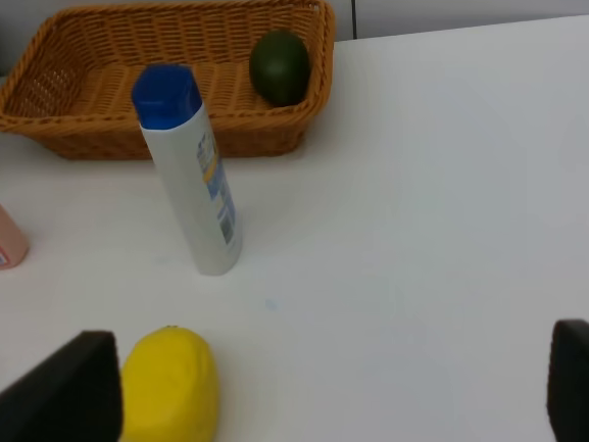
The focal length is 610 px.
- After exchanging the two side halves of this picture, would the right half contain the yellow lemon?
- yes
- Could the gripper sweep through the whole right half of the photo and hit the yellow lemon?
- no
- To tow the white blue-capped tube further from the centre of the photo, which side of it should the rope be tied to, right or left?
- left
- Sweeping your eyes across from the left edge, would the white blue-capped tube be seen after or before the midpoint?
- before
